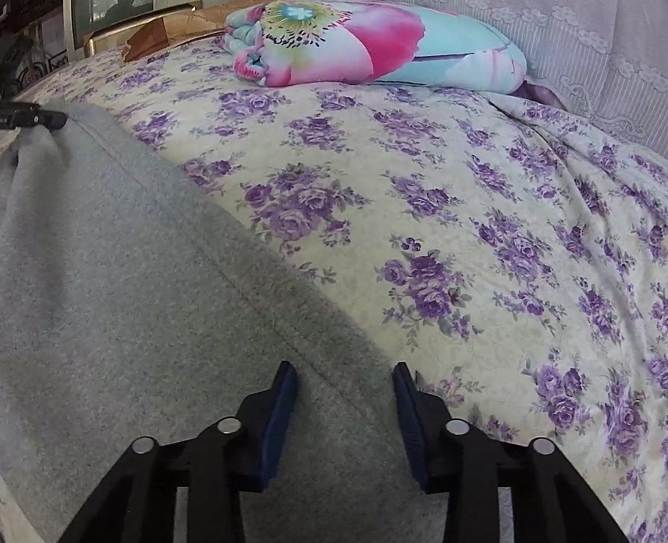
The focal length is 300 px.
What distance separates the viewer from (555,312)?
0.158 m

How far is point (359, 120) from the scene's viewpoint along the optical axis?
255 millimetres

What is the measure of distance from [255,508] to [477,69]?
0.501 meters

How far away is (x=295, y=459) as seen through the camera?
0.094 metres

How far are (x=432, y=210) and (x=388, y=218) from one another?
3.7 cm

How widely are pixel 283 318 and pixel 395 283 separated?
0.062 meters

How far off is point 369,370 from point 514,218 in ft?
0.617

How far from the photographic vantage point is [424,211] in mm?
193

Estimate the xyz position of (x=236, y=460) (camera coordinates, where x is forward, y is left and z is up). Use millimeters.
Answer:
(62, 26, -48)

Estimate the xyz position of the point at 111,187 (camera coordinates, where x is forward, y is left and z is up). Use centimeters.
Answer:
(16.6, 16.1, 6.5)

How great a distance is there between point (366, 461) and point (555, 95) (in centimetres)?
55.4

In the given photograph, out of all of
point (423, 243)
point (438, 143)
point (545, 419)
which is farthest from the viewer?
point (438, 143)

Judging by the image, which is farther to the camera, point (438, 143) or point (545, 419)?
point (438, 143)

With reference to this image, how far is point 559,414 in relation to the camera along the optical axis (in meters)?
0.114

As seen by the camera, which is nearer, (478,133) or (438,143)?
(438,143)

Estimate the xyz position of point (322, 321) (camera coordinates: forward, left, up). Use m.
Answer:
(0.127, 0.005, -0.021)

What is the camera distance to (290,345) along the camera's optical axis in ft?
0.392

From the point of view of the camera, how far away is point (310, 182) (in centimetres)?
19.4

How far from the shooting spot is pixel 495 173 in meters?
0.249

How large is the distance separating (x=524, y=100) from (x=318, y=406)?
1.539 feet

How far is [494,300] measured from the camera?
0.511 feet

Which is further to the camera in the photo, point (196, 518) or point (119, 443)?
point (119, 443)

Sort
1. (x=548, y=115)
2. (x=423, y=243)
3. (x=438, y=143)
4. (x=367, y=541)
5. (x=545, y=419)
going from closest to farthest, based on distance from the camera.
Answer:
(x=367, y=541)
(x=545, y=419)
(x=423, y=243)
(x=438, y=143)
(x=548, y=115)
